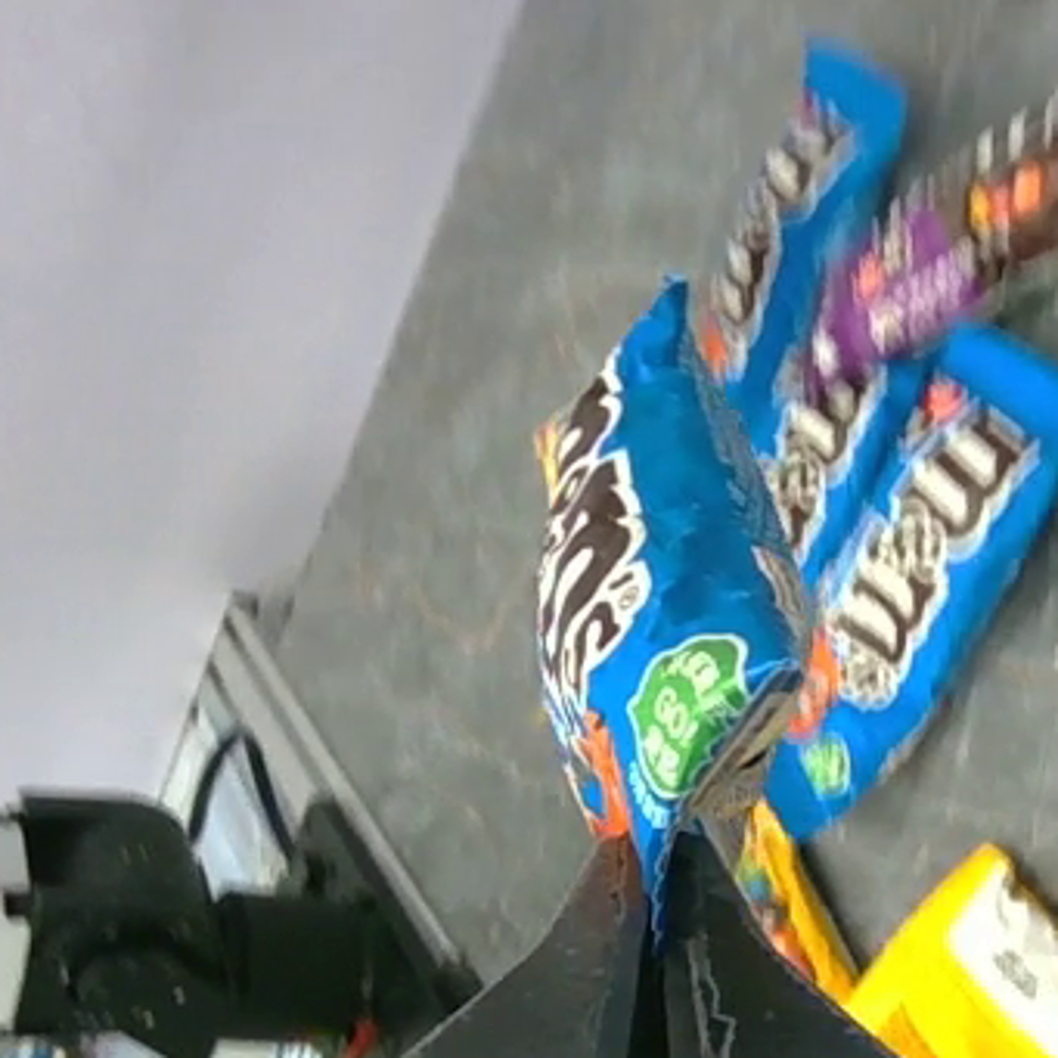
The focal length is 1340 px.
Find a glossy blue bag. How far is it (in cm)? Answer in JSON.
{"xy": [1009, 426], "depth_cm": 32.2}
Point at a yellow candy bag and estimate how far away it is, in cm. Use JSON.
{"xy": [981, 994], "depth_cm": 30.2}
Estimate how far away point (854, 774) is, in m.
0.352
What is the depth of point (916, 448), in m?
0.339
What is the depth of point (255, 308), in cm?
72.7
